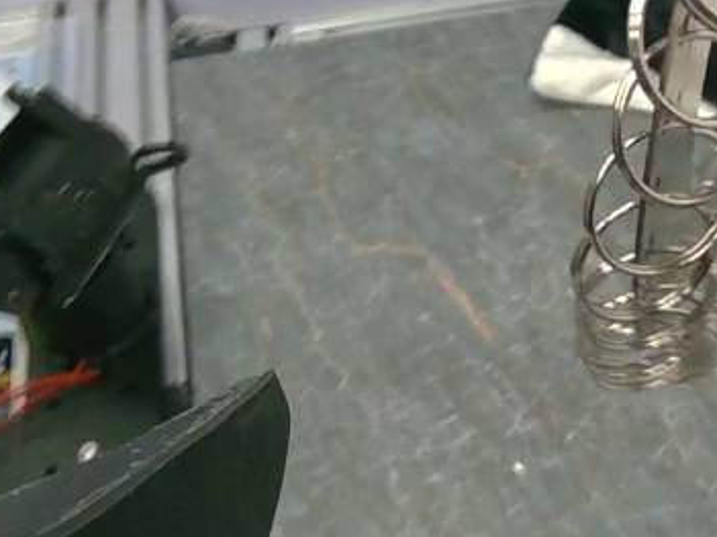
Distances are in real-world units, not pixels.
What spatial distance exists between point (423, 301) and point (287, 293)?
0.265 ft

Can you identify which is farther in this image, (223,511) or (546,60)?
(546,60)

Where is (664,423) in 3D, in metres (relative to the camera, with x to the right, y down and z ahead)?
(0.164, 0.084, 0.453)

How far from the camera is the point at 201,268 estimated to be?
560 millimetres

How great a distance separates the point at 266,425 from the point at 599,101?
0.510 meters

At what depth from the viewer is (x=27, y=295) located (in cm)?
43.3

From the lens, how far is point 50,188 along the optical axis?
1.388ft

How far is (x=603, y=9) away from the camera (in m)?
0.624

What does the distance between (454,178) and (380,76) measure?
0.113m

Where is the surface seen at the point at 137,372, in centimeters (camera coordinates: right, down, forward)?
(-11.5, 5.7, 50.7)

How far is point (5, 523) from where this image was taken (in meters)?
0.095

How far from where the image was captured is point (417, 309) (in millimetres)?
521

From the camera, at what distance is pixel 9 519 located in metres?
0.096

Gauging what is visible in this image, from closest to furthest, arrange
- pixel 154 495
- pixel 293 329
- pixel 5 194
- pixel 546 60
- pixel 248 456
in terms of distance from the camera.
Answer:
1. pixel 154 495
2. pixel 248 456
3. pixel 5 194
4. pixel 293 329
5. pixel 546 60

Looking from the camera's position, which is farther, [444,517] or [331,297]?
[331,297]

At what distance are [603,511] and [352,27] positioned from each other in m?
0.433

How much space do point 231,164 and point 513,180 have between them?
18.5 centimetres

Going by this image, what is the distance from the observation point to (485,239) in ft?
1.790

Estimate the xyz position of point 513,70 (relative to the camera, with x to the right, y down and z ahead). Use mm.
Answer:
(113, -144, 636)

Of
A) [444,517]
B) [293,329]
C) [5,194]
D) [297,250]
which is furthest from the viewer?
[297,250]

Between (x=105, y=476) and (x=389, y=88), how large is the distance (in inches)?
21.91

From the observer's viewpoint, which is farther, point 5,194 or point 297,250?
point 297,250

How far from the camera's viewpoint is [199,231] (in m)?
0.579
